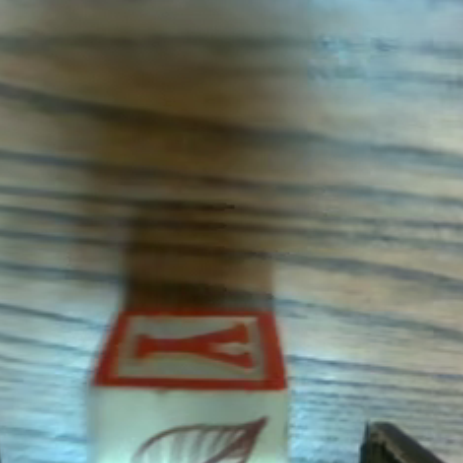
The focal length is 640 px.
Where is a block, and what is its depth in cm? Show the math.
Position in the image: (188, 391)
Edges: (89, 436), (286, 439)
Span in pixels = sqrt((286 - 89)**2 + (439 - 436)**2) = 197 px
Physical span ~ 2.9 cm
Depth = focal length * physical span / span in pixels = 640 * 2.9 / 197 = 9.4 cm
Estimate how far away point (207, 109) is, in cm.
11.1
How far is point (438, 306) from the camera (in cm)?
11.7
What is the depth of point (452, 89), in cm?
10.7
